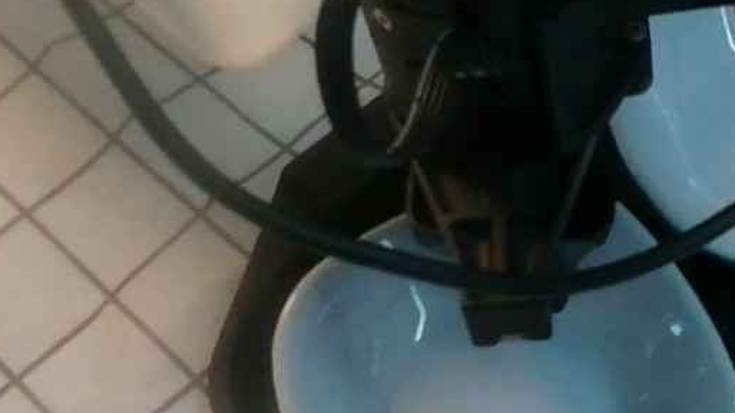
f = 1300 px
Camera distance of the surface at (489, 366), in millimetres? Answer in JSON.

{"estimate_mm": 405}

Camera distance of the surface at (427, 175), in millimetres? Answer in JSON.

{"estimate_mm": 328}

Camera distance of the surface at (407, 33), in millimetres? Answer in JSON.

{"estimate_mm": 295}

